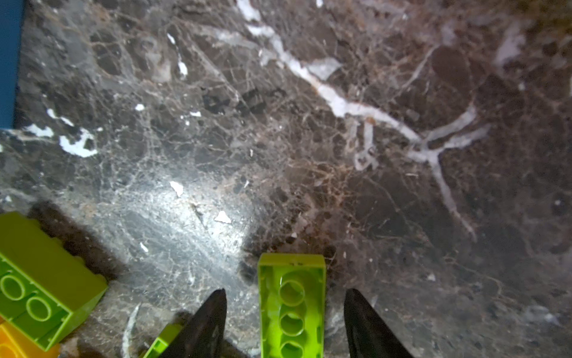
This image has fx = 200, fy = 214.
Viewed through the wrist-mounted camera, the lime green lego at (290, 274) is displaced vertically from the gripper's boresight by 1.0 cm up.
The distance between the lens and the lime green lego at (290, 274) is 9.5 cm.
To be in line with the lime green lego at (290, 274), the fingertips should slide 0.4 cm to the right.
